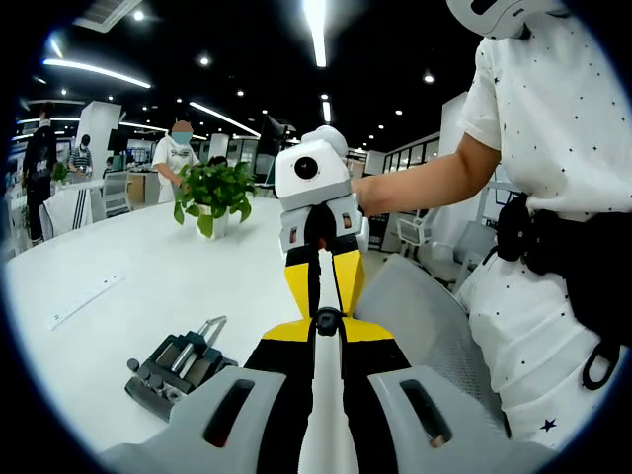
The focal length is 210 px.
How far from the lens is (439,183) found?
28.0 cm

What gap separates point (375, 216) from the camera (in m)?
2.981

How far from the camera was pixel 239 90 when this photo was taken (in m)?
3.732

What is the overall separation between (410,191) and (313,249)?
0.644ft

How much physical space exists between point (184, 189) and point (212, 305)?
0.516 metres

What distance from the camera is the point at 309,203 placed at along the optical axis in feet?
0.714

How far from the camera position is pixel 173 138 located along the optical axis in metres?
1.203

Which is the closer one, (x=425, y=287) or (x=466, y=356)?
(x=466, y=356)

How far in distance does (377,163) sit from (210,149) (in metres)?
5.033

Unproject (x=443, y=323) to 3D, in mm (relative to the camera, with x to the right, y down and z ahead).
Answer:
(174, 136, 240)

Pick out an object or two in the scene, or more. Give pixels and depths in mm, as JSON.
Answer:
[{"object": "stopper", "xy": [328, 321], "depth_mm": 120}, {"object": "grey chair", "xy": [424, 307], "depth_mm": 292}]

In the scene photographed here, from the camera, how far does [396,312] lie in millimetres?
335

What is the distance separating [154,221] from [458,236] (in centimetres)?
260.5

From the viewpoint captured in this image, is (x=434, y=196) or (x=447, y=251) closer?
(x=434, y=196)

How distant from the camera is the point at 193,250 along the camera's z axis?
59.8cm

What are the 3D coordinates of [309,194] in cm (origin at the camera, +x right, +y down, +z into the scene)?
(-1.4, -3.5, 21.0)

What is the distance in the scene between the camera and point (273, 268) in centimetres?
60.3

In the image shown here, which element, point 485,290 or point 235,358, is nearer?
point 485,290
